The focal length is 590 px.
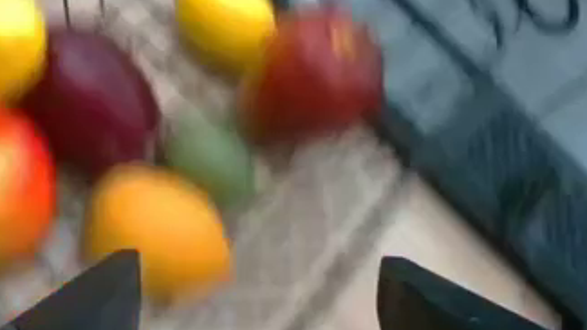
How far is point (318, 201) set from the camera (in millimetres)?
372

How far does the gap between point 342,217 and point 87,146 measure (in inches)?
6.62

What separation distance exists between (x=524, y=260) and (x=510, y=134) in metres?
0.094

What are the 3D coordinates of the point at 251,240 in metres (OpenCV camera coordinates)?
(-0.026, 0.045, 0.343)

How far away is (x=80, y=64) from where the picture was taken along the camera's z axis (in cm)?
26.9

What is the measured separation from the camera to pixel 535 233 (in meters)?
0.401

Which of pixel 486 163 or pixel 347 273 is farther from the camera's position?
pixel 486 163

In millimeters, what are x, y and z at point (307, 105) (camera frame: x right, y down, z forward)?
(6, -31, 312)

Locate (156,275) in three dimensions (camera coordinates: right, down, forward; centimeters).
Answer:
(-6.5, 5.2, 26.7)

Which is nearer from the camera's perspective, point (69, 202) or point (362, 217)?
point (69, 202)

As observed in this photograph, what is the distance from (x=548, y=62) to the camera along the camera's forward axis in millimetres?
1915

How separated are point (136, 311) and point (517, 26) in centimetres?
200.7

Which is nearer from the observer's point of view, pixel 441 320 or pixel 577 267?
pixel 441 320

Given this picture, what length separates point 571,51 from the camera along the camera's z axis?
1.982m

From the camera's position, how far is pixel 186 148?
295 millimetres

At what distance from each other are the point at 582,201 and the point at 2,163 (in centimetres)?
38.3

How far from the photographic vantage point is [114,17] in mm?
361

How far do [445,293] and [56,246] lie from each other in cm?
25.0

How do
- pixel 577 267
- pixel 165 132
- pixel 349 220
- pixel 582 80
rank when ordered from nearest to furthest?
pixel 165 132 → pixel 349 220 → pixel 577 267 → pixel 582 80

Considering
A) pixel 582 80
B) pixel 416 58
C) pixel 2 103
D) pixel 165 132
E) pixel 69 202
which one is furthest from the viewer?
pixel 582 80

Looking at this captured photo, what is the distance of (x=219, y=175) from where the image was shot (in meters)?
0.299

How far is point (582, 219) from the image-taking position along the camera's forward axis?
1.422 feet

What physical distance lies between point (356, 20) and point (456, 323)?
0.883 ft
